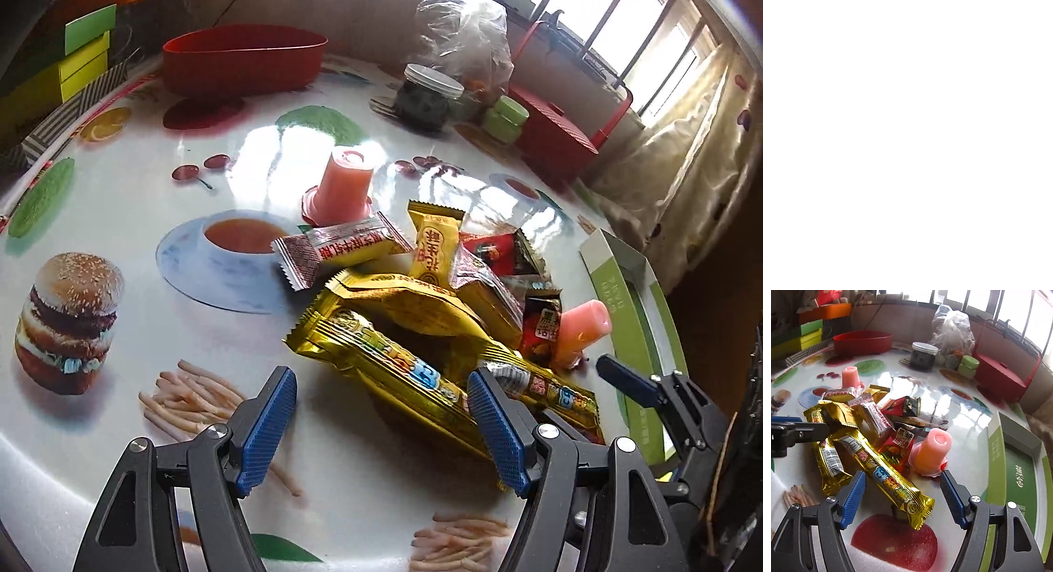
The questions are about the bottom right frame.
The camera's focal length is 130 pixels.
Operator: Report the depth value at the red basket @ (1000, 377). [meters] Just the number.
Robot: 0.297
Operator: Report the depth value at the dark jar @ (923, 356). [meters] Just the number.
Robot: 0.305
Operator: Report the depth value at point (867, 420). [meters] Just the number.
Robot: 0.149
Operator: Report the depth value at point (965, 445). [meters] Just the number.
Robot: 0.182
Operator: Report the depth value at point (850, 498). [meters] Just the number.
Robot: 0.072
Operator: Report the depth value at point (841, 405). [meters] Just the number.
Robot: 0.150
